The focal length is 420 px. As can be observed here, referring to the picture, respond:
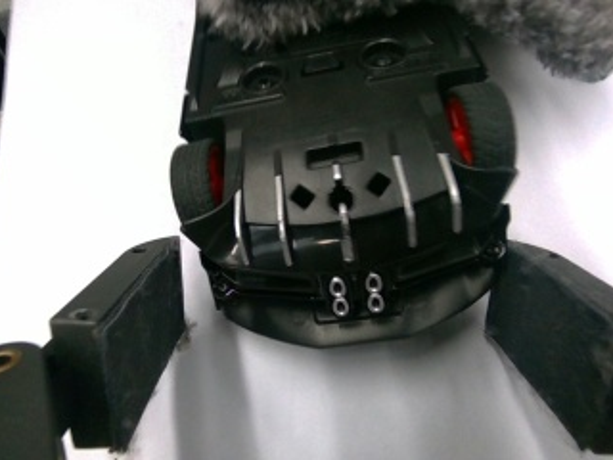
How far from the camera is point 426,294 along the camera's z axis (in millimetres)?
78

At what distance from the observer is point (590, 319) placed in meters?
0.062

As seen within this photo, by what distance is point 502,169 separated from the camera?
72mm

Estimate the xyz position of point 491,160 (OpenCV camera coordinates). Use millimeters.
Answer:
(32, -12, 74)

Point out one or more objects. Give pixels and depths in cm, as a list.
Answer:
- upturned black toy car (340, 183): 7.2 cm

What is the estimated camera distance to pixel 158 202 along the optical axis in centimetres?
12.6

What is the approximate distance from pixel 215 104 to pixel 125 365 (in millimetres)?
53

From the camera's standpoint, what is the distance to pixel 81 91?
0.146m

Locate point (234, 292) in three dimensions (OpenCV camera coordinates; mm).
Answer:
(-14, 12, 80)

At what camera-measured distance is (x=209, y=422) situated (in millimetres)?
99

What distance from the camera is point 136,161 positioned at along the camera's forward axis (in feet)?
0.434

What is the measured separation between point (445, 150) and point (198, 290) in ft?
0.233

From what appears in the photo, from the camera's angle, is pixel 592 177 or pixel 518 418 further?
pixel 592 177

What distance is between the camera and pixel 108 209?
125 millimetres

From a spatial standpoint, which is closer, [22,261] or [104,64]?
[22,261]

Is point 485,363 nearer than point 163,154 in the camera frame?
Yes

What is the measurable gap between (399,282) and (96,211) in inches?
3.78
